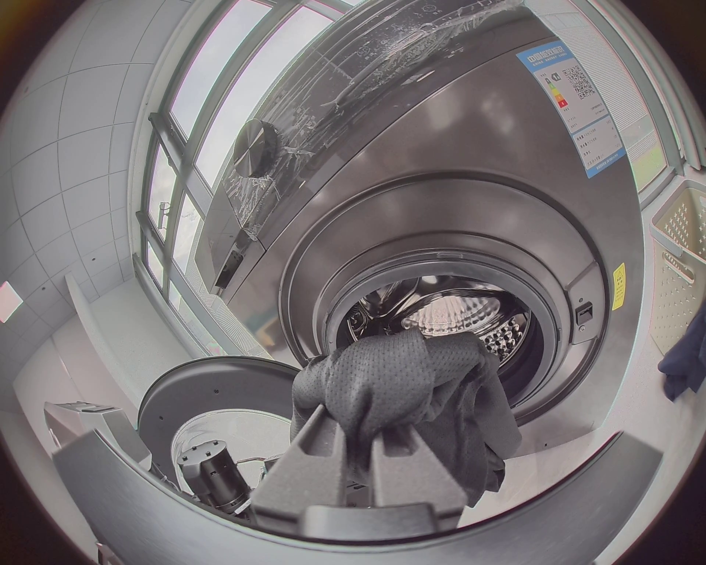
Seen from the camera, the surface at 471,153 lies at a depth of 11.0 cm.
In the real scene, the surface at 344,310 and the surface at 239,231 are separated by 16.5 cm, point to point.
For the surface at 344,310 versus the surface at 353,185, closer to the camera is the surface at 353,185.
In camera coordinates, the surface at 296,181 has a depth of 16.2 cm.
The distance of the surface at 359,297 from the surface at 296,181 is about 13.4 cm.
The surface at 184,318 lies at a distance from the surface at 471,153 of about 365.0 cm.
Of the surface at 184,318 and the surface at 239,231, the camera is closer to the surface at 239,231.
